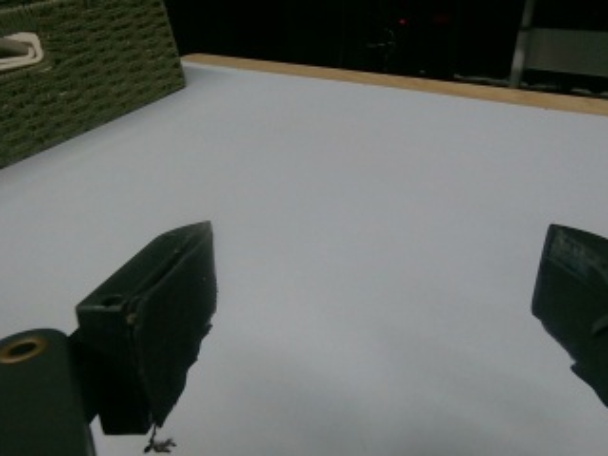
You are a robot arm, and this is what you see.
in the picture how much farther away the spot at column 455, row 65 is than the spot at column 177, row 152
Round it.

About 136cm further away.

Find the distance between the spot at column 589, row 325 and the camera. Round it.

Maybe 7cm.

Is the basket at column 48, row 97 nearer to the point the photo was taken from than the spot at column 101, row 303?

No.

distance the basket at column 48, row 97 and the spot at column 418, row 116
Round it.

36cm or so.

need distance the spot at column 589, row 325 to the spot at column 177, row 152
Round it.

They're about 37cm apart.

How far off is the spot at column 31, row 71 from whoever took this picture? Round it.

40cm from the camera.

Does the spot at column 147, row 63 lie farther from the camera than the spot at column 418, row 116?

Yes.

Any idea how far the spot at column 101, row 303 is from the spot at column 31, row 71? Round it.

Straight line: 43cm.

